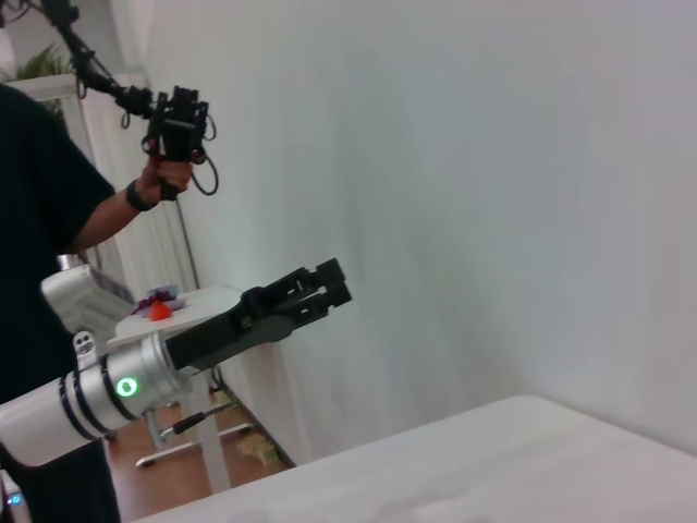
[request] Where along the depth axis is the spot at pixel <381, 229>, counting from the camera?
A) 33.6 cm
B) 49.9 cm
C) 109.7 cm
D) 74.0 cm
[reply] C)
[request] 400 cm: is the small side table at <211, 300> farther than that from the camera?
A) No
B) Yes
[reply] A)
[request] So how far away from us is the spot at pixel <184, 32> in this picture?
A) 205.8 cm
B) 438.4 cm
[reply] A)
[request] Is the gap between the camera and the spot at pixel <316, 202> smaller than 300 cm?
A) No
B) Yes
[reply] B)
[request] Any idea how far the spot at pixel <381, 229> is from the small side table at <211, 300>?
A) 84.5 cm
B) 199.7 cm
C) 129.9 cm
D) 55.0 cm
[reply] C)
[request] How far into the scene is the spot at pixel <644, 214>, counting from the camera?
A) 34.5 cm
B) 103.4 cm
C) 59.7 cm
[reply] C)
